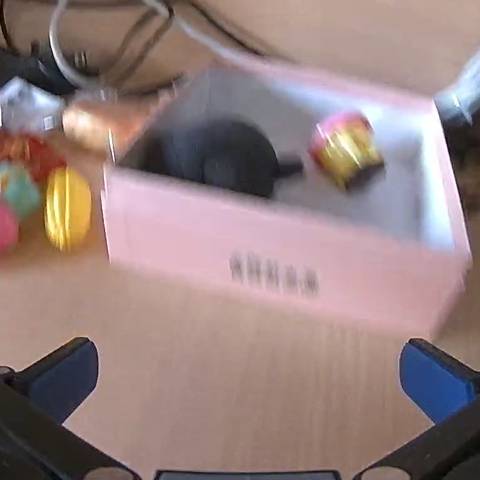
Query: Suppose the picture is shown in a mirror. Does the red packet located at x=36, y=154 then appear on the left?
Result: no
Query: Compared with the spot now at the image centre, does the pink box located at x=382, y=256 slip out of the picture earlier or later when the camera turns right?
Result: later
